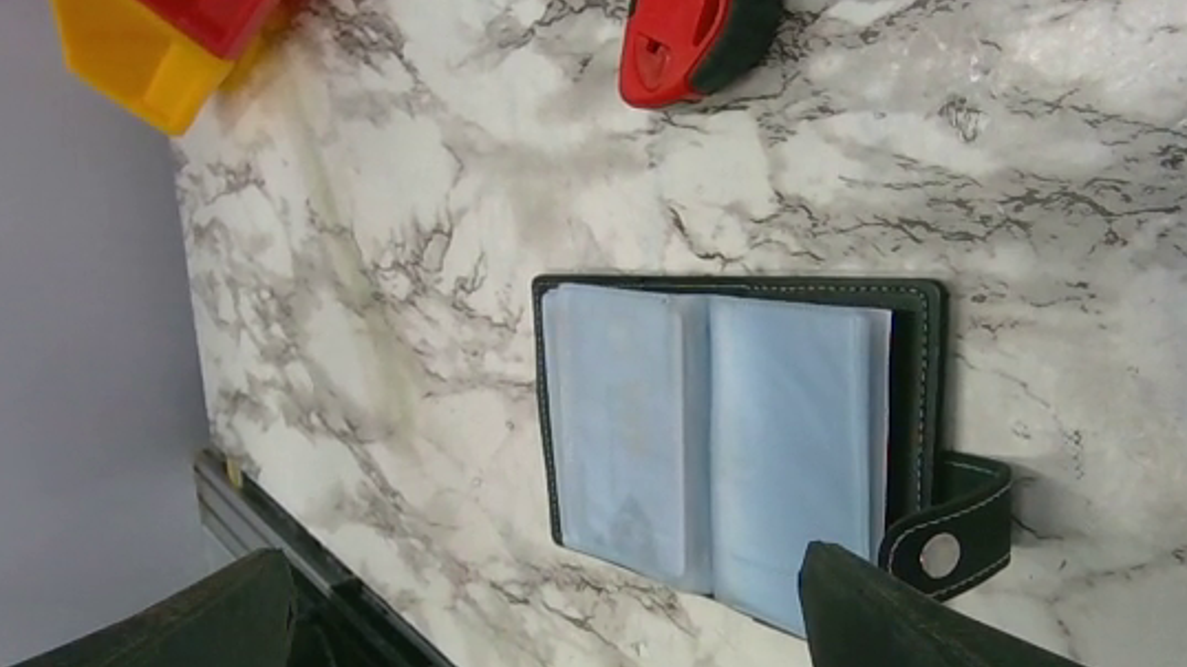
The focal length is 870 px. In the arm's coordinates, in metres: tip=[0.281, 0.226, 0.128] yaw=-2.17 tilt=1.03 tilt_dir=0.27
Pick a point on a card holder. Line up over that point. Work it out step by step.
Card holder: at (934, 555)
Where the gripper would land: (877, 455)
Offset right in the picture ≈ 0.026 m
Offset up in the picture ≈ -0.012 m
Picture right, in the arm's axes = (cos(yaw), sin(yaw)) = (cos(-2.17), sin(-2.17)) = (-0.564, -0.826)
Picture up, in the arm's axes = (-sin(yaw), cos(yaw)) = (0.826, -0.564)
Move = offset right × picture right + offset up × picture up = 0.026 × (-0.564, -0.826) + (-0.012) × (0.826, -0.564) = (-0.025, -0.015) m
Target = tip + move = (0.281, 0.226) + (-0.025, -0.015) = (0.256, 0.211) m
Length of the move = √((-0.025)² + (-0.015)²) = 0.029 m
Lined up before moving (within 0.02 m)? 0.029 ≥ 0.02, so no
